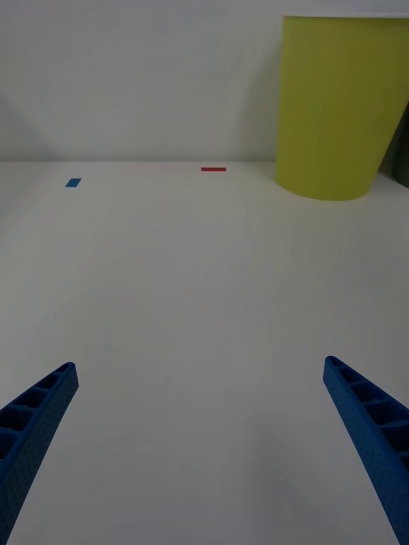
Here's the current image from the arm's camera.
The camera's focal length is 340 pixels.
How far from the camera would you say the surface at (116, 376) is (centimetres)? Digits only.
25.3
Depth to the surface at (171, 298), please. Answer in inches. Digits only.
12.9
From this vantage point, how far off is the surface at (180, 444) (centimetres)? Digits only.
21.4
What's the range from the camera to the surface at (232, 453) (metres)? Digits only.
0.210
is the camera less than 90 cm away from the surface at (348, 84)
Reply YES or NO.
YES.
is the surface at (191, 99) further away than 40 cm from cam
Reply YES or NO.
YES.
